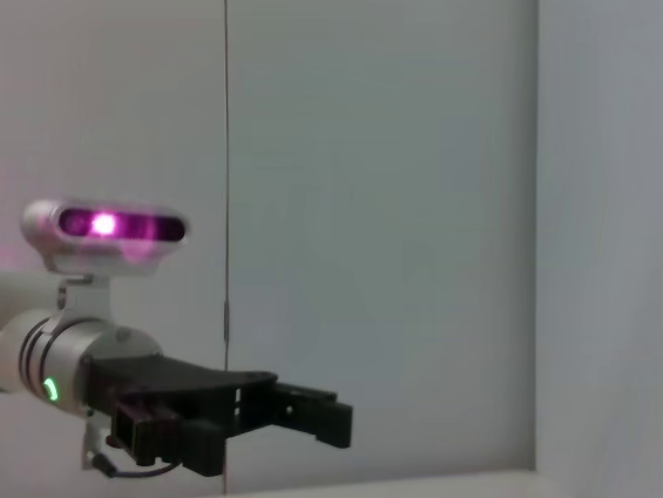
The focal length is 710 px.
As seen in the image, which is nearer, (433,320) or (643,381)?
(643,381)

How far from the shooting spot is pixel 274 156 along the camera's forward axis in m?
0.786

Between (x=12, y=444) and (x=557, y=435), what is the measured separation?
1.945ft

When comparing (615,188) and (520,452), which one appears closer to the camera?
(615,188)

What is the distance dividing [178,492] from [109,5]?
1.716 feet

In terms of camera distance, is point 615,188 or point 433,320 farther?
point 433,320

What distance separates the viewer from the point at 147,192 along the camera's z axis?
0.759 m

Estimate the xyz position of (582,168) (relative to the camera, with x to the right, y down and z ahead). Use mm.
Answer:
(268, -86, 761)

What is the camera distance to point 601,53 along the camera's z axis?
2.396 feet

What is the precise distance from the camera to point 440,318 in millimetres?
842

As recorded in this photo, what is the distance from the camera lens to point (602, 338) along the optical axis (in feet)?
2.409

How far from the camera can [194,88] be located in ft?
2.507

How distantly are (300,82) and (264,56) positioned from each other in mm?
48

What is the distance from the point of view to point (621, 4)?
701 mm

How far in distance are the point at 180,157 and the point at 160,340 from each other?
0.198 m

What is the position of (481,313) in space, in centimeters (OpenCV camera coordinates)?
(18.0, 7.7, 85.3)

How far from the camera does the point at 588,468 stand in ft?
2.490

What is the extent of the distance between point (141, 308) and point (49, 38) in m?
0.292

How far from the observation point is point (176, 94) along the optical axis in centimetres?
76.0

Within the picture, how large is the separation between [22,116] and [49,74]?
0.167 feet

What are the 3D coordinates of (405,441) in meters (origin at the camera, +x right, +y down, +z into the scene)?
(0.087, 0.227, 0.841)
